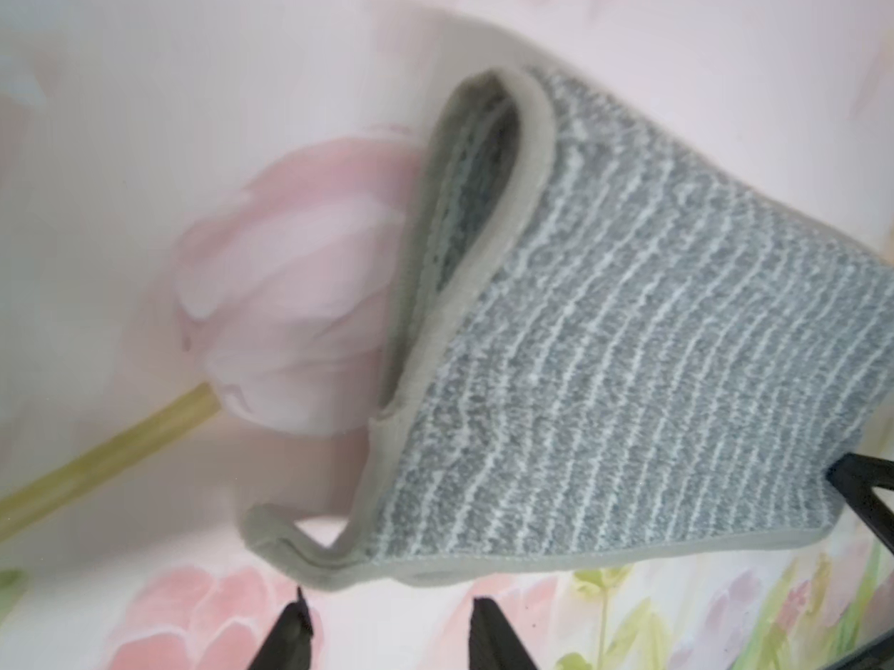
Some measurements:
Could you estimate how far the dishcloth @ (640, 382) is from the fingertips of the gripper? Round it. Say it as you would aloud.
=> Eight centimetres.
